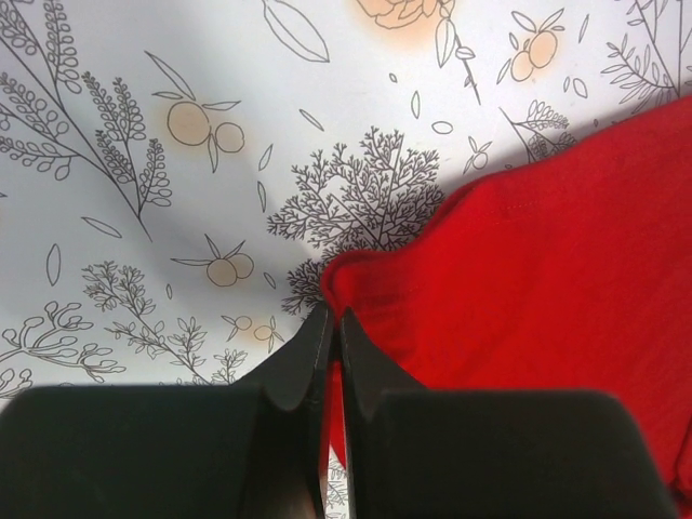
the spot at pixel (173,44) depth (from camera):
4 inches.
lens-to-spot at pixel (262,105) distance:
4 inches.
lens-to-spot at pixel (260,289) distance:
6 inches.
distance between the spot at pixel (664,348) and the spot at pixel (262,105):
10 inches.
